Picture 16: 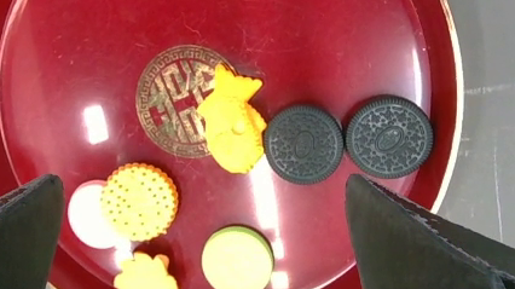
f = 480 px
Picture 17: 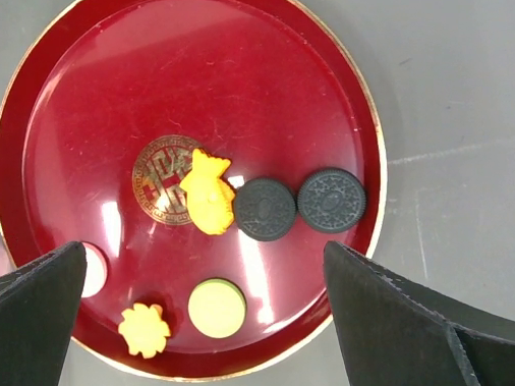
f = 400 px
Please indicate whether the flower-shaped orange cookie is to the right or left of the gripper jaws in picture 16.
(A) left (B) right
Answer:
(A)
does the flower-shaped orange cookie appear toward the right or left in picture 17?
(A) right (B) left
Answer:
(B)
